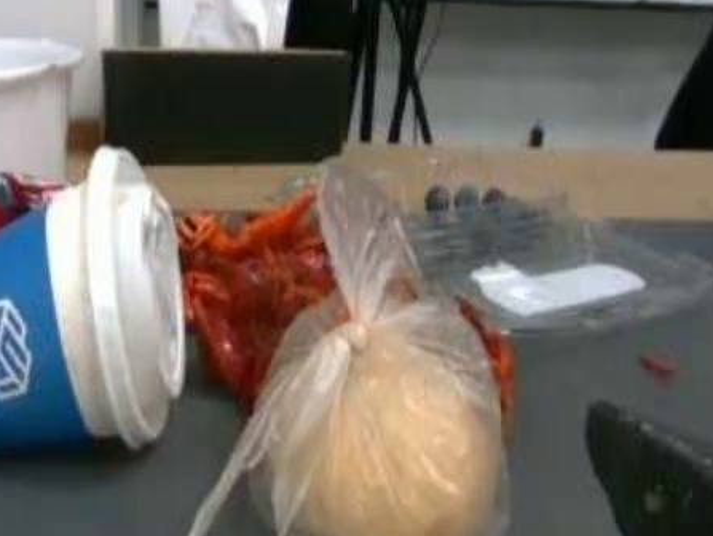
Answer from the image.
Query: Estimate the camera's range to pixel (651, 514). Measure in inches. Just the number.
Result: 4.3
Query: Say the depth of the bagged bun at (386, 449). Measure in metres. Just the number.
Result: 0.252
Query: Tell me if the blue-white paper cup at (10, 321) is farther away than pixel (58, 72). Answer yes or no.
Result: No
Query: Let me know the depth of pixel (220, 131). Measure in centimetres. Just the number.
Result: 72.6
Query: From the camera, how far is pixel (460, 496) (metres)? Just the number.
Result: 0.254
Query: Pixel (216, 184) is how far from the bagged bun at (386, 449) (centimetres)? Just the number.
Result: 45.2
